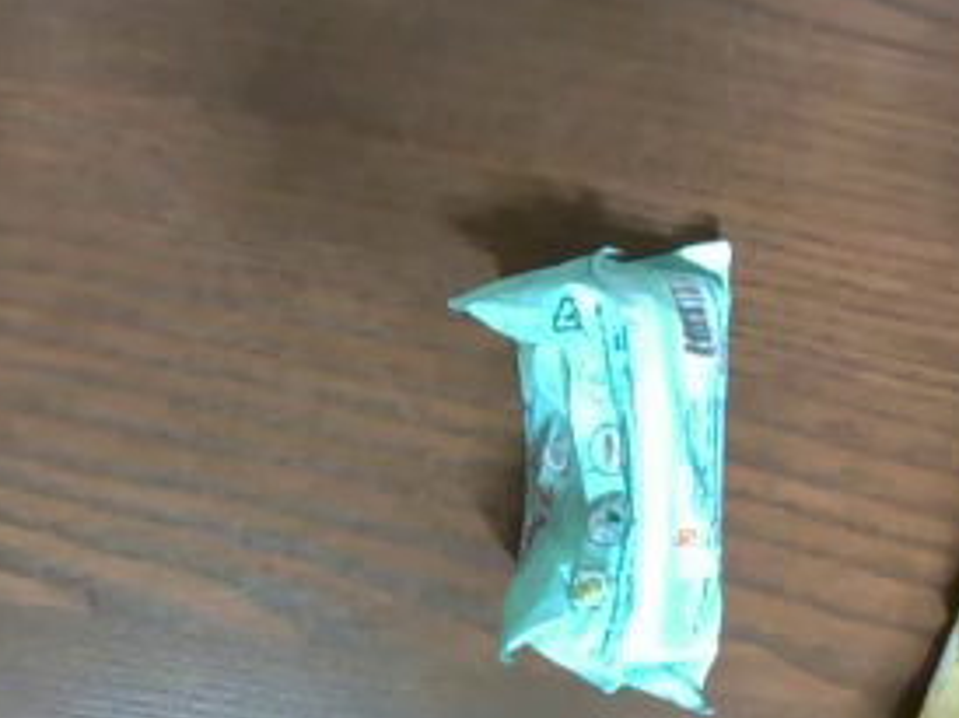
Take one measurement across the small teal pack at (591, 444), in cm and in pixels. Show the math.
Real size ≈ 10.7 cm
Endpoints: (591, 257), (591, 681)
Apparent size = 681 - 257 = 424 px
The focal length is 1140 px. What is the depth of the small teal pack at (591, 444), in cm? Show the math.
Distance from the camera = focal length × real size / apparent size = 1140 × 10.7 / 424 = 28.8 cm
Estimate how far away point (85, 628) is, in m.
0.311
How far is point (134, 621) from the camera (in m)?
0.312
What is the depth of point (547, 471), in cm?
29.8
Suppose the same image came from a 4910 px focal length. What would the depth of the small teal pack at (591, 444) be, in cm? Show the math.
Distance from the camera = focal length × real size / apparent size = 4910 × 10.7 / 424 = 123.9 cm
